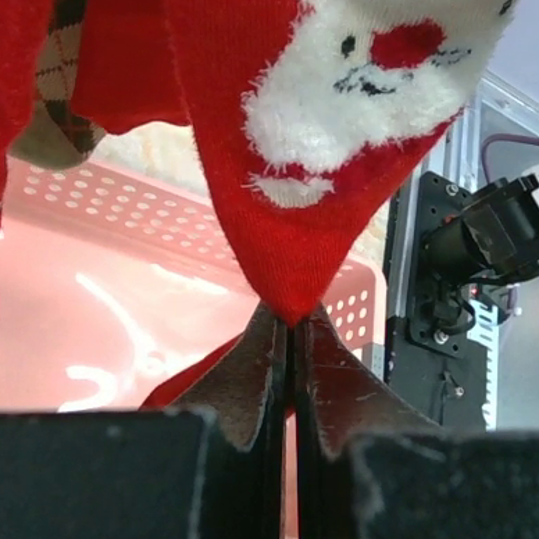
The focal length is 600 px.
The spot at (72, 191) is 4.5 cm above the tabletop.
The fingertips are 31.3 cm off the tabletop.
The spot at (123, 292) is 0.0 cm above the tabletop.
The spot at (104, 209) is 3.5 cm above the tabletop.
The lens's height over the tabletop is 43.9 cm.
